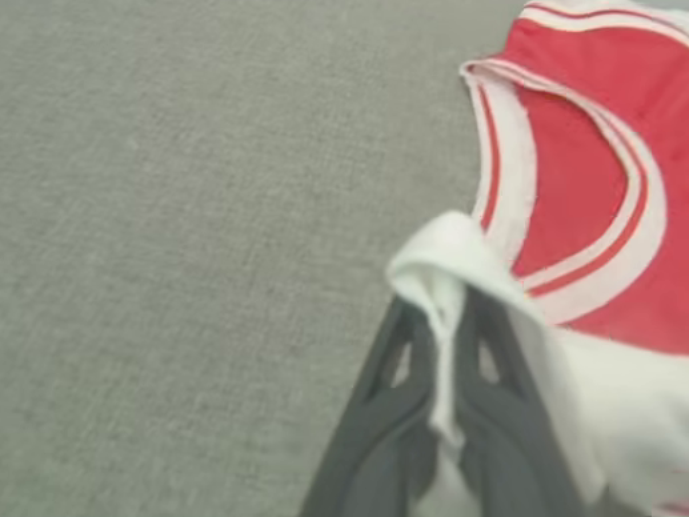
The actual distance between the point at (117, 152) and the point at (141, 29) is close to 0.086 m.
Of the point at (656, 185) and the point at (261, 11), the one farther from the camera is the point at (261, 11).
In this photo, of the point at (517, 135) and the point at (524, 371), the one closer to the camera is the point at (524, 371).
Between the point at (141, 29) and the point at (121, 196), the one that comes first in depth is the point at (121, 196).
